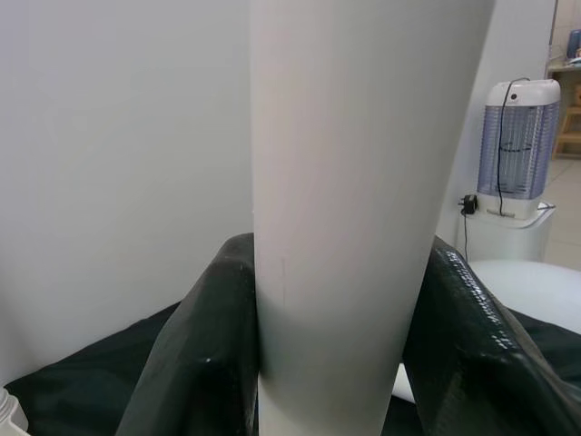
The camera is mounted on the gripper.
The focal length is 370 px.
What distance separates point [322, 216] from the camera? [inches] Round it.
2 in
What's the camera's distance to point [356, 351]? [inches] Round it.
3 in
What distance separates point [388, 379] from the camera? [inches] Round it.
3 in
